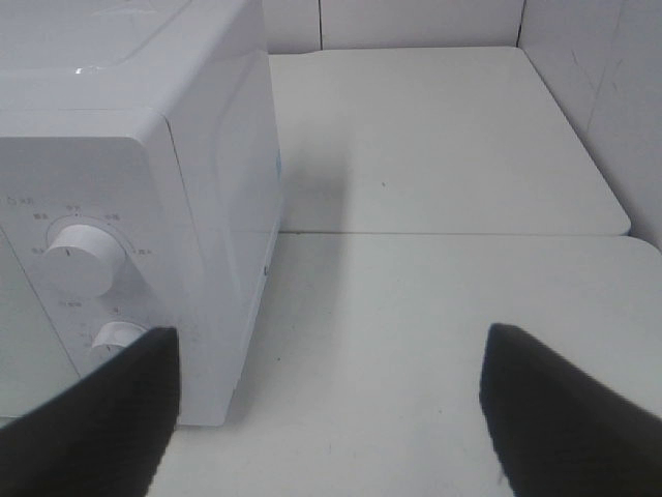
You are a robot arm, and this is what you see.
The camera is separated from the surface at 300,149 by 747 mm.
In this image, the depth of the surface at 215,22 is roughly 380 mm.
Of the surface at 611,170 and the surface at 275,57, nearest the camera position is the surface at 611,170.
The distance between the lens and the surface at 72,228 is 275 mm.
The range from the camera to the surface at 31,358 is 351 mm.
Along the camera's viewing axis, the surface at 264,130 is 504 mm out.
